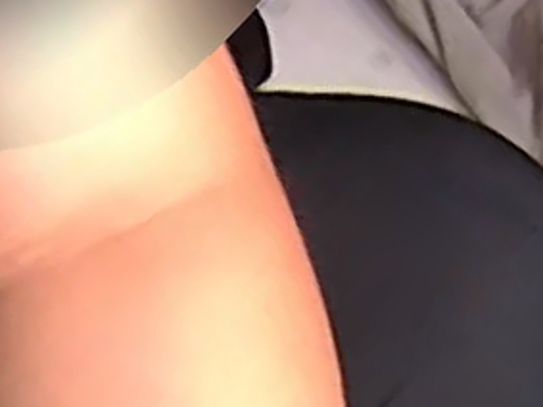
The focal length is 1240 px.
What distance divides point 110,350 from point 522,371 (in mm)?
148

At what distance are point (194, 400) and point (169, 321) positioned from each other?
1.9 cm

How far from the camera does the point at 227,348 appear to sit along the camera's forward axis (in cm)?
29.6

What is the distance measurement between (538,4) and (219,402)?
70.2 cm

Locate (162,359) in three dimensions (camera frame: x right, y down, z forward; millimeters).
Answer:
(-25, 35, 284)

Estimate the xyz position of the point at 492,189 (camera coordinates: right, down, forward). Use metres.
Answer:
(0.067, -0.004, 0.374)

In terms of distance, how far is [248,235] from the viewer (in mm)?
314

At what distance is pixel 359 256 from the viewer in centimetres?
40.1

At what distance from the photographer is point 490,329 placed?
0.38 metres

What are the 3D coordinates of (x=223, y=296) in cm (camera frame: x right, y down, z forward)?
(-1.1, 2.2, 30.0)

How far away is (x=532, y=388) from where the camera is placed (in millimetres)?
376

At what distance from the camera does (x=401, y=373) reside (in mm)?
400

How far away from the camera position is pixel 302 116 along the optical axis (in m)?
0.40

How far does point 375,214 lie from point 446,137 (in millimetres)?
34

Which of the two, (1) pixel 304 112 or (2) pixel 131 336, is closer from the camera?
(2) pixel 131 336

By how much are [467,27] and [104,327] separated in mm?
714

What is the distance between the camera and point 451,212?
0.38 meters

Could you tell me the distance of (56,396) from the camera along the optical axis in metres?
0.29

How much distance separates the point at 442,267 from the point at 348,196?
39 millimetres
